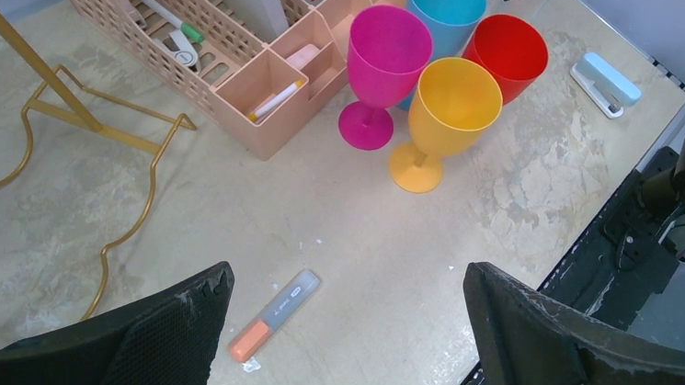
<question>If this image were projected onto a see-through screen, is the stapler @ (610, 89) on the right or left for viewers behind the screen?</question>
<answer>Left.</answer>
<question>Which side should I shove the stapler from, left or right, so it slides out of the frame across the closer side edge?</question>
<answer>Left.</answer>
